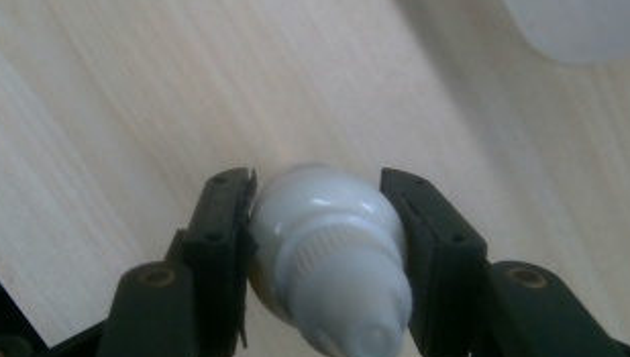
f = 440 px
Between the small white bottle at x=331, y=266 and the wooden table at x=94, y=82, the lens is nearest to the small white bottle.
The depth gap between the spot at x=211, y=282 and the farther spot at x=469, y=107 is 10 cm.
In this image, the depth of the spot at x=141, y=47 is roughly 16 cm.
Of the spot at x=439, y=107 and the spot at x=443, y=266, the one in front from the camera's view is the spot at x=443, y=266.
